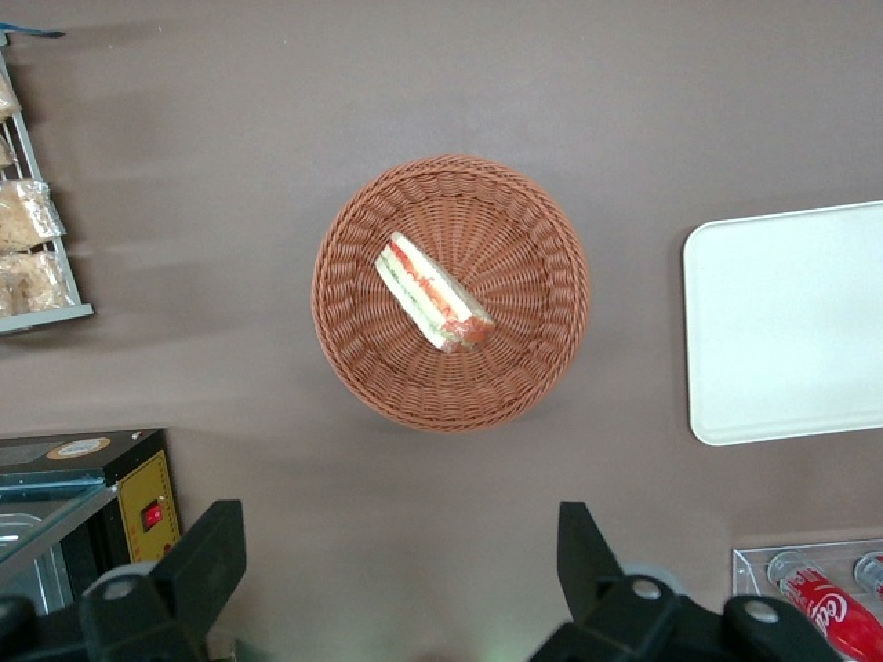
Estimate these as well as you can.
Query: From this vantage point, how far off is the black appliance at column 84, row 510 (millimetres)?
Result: 503 millimetres
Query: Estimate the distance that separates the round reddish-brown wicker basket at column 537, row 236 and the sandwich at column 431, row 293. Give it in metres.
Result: 0.146 metres
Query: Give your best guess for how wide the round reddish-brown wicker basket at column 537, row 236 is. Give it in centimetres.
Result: 29.2 centimetres
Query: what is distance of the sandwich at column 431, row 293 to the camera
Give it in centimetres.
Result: 51.7 centimetres
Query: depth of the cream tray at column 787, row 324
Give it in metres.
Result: 0.617 metres
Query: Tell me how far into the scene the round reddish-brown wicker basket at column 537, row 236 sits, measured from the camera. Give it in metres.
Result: 0.581 metres
